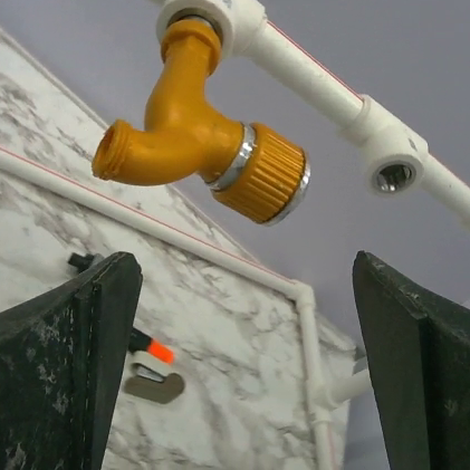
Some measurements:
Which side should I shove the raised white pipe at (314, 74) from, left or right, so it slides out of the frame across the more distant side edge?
Right
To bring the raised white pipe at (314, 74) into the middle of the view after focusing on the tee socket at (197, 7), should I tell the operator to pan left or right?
Right
